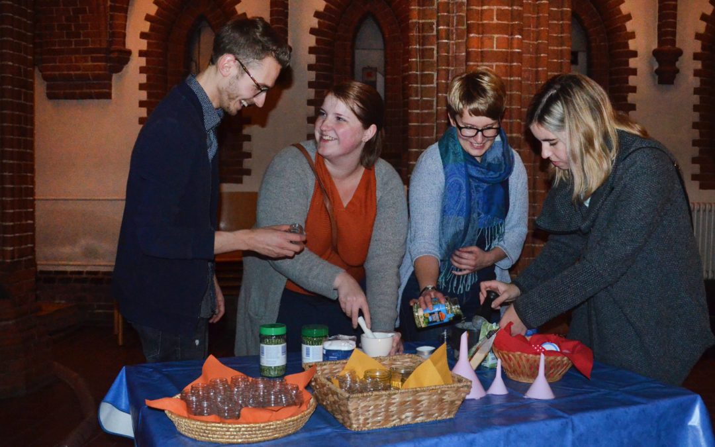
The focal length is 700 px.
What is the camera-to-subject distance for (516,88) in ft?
13.4

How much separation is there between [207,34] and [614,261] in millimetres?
7008

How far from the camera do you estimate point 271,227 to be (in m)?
2.38

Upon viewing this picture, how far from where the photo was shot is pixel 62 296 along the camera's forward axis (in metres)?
7.59

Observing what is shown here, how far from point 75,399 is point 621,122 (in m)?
4.07

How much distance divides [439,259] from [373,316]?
0.44 metres

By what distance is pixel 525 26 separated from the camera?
4133 millimetres

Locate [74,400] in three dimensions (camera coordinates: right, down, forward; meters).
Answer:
(-1.93, 1.21, 4.79)

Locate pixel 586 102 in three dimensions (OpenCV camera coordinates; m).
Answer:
(0.72, -0.38, 2.20)

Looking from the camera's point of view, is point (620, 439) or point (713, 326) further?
point (713, 326)

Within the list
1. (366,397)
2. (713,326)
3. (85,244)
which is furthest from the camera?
(85,244)

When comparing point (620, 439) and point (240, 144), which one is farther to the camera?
point (240, 144)

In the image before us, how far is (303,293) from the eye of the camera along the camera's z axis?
2.76 meters

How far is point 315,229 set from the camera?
2729 mm

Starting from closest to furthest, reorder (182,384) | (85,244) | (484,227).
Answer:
(182,384) < (484,227) < (85,244)

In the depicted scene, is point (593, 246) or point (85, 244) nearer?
point (593, 246)

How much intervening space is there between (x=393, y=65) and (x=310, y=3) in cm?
118

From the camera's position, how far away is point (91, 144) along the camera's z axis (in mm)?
7820

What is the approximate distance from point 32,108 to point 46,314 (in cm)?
243

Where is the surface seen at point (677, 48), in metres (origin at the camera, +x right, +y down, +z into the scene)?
(3.59, -1.96, 7.86)

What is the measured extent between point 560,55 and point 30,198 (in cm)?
383

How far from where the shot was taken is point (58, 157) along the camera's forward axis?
7.90 meters

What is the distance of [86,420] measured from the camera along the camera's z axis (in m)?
4.24
